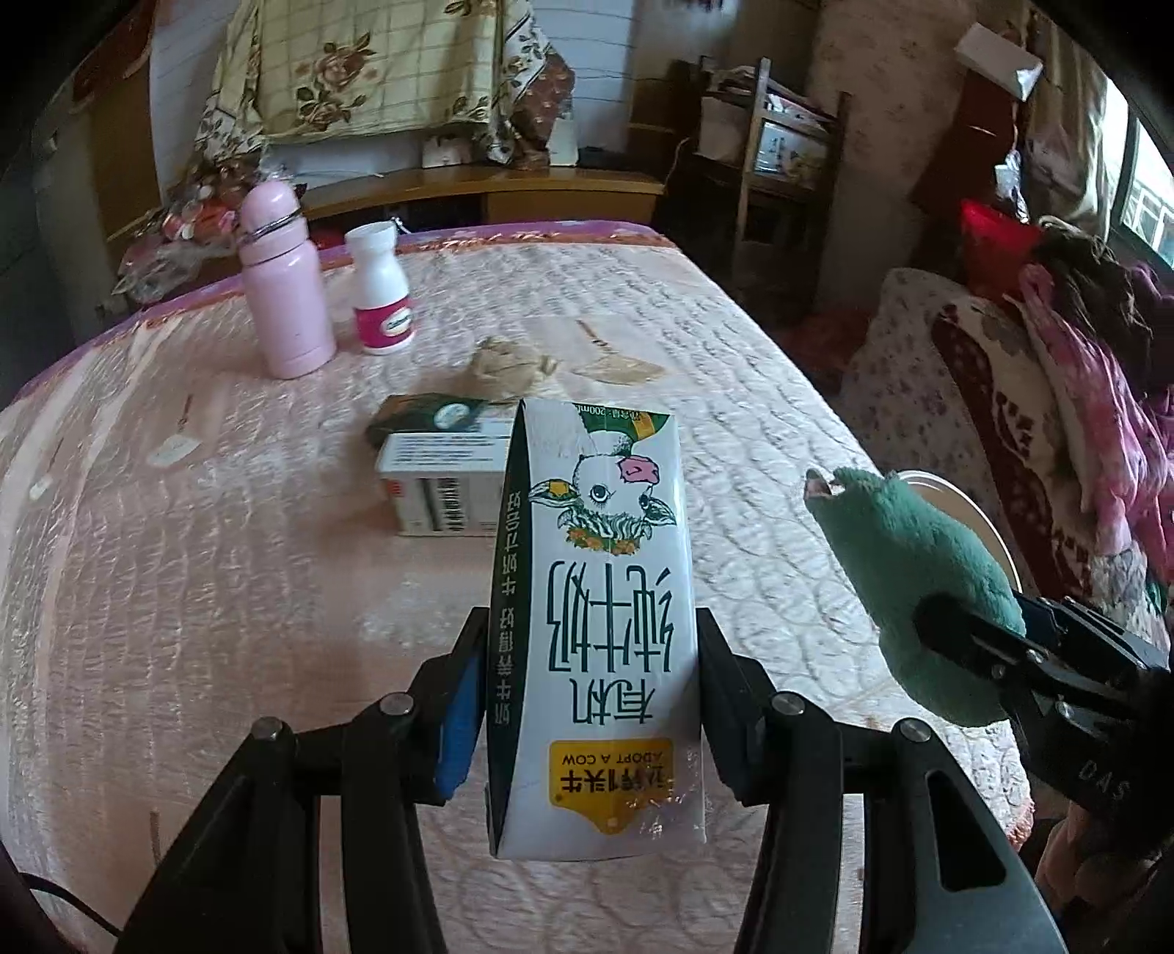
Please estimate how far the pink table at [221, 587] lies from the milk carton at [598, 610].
237 millimeters.
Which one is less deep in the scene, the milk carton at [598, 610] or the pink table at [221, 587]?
The milk carton.
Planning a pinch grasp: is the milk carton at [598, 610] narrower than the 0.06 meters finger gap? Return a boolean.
True
